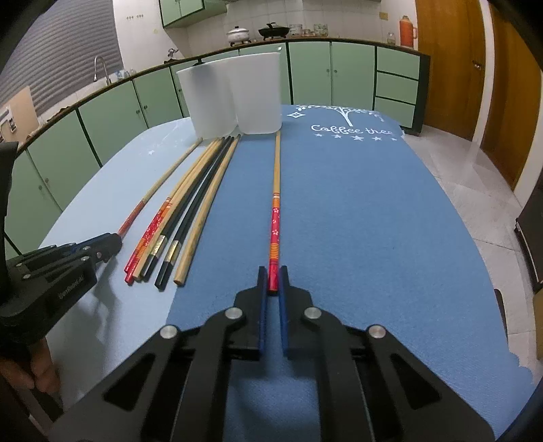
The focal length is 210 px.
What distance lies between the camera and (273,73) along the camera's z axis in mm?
226

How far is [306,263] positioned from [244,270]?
1.62 inches

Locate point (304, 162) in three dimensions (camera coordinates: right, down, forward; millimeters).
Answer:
(35, -66, 221)

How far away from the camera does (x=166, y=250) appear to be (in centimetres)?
15.2

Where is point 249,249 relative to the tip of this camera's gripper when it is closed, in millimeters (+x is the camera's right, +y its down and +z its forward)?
(-18, -17, 17)

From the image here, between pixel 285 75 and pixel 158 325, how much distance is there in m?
1.94

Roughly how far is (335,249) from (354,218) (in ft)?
0.12

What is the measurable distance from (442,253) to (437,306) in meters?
0.05

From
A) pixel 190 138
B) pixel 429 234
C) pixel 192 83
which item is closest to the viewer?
pixel 429 234

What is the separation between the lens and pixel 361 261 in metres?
0.13

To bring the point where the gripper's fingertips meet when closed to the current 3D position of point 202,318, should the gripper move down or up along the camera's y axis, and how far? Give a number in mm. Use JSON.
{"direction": "down", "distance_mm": 22}

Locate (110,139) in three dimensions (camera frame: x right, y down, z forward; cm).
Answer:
(-113.8, -58.3, 104.3)

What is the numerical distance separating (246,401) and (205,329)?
0.06 m

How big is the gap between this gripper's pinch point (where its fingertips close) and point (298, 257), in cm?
2.3

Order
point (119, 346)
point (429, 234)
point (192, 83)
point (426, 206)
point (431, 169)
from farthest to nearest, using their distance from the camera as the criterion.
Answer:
point (431, 169) > point (192, 83) > point (426, 206) > point (429, 234) > point (119, 346)

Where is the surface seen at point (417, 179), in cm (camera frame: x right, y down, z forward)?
(16.2, -4.8, 18.8)

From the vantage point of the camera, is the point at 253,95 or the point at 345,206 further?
the point at 253,95

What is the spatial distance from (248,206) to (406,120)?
186.8 centimetres

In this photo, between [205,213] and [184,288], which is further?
[205,213]

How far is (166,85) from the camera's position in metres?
1.33

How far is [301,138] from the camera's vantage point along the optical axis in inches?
10.43

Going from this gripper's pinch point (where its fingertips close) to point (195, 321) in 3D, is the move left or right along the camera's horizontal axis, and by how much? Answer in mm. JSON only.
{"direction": "left", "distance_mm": 48}

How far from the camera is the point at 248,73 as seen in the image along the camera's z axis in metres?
0.22

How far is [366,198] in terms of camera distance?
6.78 inches

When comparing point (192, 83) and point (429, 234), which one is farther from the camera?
point (192, 83)

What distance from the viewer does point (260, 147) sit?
0.843ft

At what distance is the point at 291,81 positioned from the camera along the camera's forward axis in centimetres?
152.4
